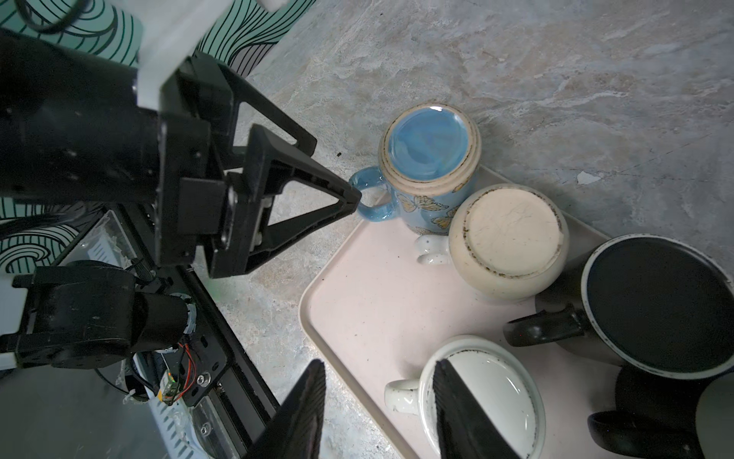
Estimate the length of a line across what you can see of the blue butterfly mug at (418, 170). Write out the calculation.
Real size ~ 12.7 cm
Edge pixels: (392, 218), (454, 107)
Size in the image = sqrt((454 - 392)**2 + (218 - 107)**2) = 127 px
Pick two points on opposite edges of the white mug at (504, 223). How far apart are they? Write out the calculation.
Real size ~ 8.1 cm
Edge pixels: (473, 287), (523, 186)
Size in the image = sqrt((523 - 473)**2 + (287 - 186)**2) = 113 px
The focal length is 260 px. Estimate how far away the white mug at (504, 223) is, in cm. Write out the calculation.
Depth = focal length * real size / size in the image = 260 * 8.1 / 113 = 18.6 cm
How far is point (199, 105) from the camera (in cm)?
11.7
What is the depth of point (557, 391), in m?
0.23
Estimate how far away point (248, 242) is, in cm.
11.7
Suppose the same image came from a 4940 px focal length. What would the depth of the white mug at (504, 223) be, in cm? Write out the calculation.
Depth = focal length * real size / size in the image = 4940 * 8.1 / 113 = 354.1 cm
